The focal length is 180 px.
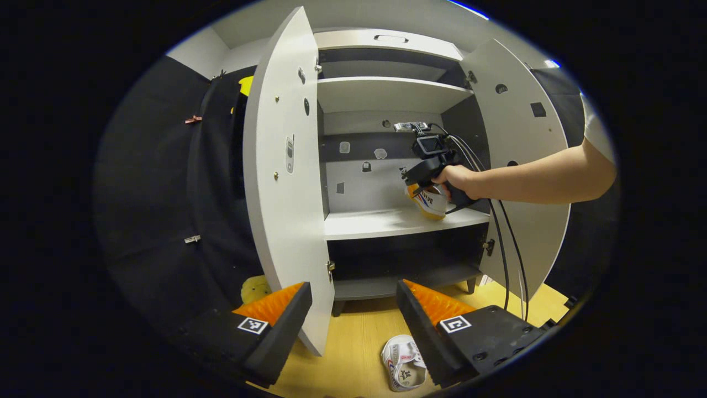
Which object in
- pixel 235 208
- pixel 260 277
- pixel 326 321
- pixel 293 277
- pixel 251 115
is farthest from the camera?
pixel 235 208

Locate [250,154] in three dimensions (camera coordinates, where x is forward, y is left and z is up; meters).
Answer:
(0.126, 0.086, 0.045)

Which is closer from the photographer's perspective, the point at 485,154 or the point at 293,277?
the point at 293,277

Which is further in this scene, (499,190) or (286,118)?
(499,190)

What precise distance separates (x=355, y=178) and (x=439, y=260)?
44.9cm

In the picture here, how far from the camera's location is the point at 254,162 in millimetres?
128

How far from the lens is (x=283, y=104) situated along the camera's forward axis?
17.2 cm

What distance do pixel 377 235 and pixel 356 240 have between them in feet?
0.905

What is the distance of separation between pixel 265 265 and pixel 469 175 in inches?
13.90

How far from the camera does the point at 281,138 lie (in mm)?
178

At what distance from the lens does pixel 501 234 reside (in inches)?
12.93

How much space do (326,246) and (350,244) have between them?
0.889 feet

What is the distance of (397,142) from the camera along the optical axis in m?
0.615

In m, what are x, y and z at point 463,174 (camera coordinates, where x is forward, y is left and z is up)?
(0.288, -0.213, 0.060)

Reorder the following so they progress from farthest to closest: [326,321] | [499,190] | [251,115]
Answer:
[326,321] → [499,190] → [251,115]

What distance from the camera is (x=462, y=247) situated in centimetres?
53.0

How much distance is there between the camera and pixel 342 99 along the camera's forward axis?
0.492m

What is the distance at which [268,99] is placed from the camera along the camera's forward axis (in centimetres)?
13.4

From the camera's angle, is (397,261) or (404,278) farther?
(397,261)

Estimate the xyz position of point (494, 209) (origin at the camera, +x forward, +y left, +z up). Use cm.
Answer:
(36.4, -38.3, -2.3)

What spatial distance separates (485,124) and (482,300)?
63.3 cm

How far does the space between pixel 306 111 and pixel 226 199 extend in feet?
2.334

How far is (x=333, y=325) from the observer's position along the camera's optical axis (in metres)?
0.399
